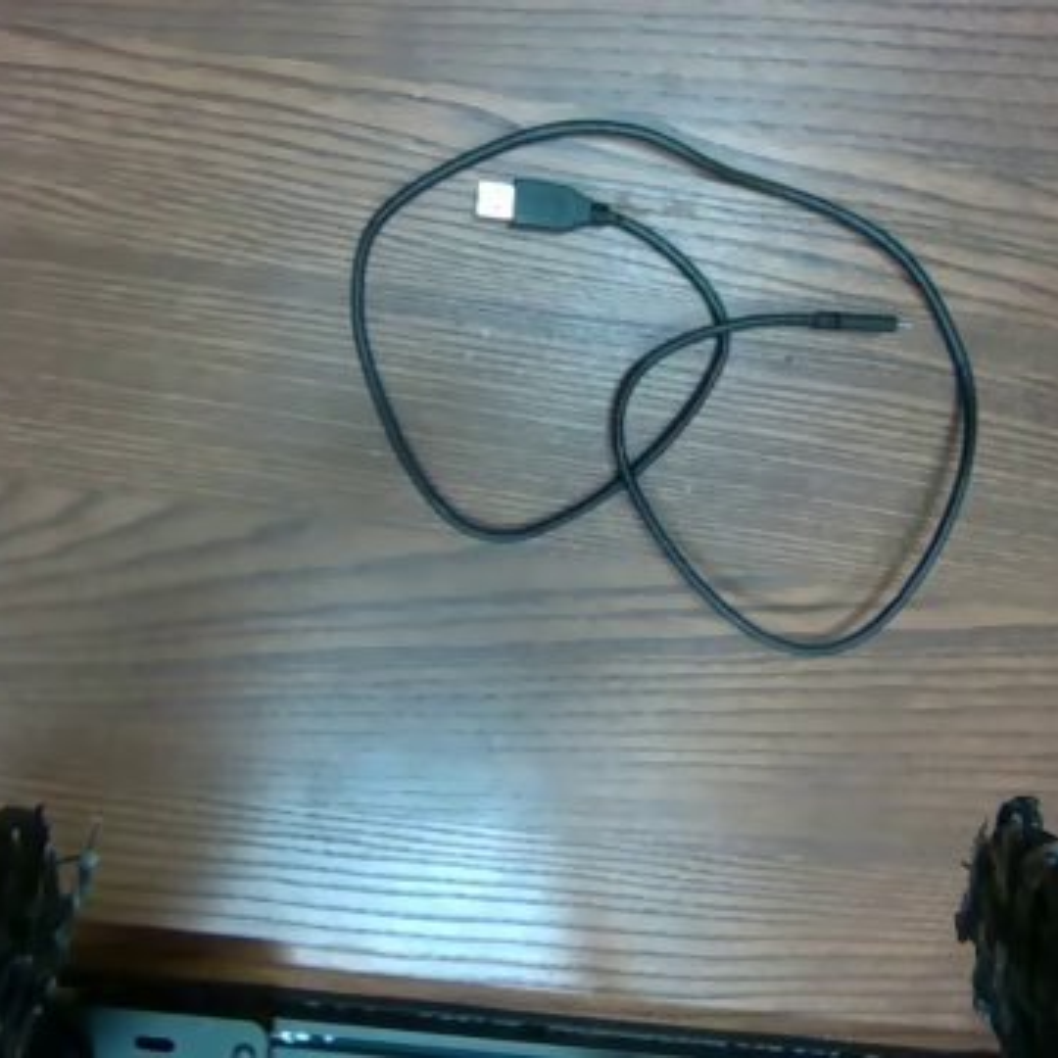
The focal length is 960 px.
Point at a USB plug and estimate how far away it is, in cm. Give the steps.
Position in the image: (536, 204)
Endpoints: (477, 205), (606, 205)
Apparent span = 606 − 477 = 129 px
Actual span ≈ 4.7 cm
Distance = focal length × actual span ÷ apparent span = 960 × 4.7 ÷ 129 = 35.0 cm
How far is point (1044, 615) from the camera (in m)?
0.387
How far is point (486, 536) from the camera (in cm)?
37.1
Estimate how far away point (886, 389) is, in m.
0.367
